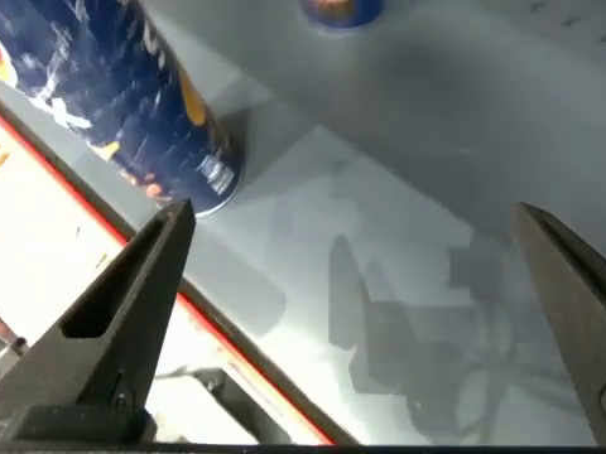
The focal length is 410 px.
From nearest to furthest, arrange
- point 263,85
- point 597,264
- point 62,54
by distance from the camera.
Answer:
point 597,264 < point 62,54 < point 263,85

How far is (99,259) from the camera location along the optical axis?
1.016 ft

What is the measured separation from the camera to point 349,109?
0.997 ft

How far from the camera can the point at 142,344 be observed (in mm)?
90

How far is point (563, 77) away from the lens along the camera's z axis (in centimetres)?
28.4

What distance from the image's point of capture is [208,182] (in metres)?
0.26

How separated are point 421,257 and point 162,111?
17.1 cm

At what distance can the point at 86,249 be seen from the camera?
0.32 metres

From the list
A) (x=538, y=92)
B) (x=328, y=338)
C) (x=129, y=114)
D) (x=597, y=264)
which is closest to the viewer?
(x=597, y=264)

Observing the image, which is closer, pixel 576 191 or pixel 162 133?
pixel 162 133

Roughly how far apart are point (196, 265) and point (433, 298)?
155 millimetres

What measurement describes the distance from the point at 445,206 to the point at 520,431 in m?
0.14

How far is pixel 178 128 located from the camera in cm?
20.8

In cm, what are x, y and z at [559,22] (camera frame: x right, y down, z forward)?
(19.5, -15.6, 30.0)

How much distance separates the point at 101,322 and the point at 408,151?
240 mm

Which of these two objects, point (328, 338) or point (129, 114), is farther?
point (328, 338)

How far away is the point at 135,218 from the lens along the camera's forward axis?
298mm

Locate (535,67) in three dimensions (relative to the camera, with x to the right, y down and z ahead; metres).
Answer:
(0.170, -0.117, 0.290)

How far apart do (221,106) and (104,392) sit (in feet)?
0.92

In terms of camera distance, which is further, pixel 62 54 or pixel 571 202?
pixel 571 202

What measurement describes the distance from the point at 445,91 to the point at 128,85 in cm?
21.9

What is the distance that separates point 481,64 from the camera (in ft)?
0.98

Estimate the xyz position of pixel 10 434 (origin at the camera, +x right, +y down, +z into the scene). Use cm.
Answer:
(-4.1, 2.9, 6.0)
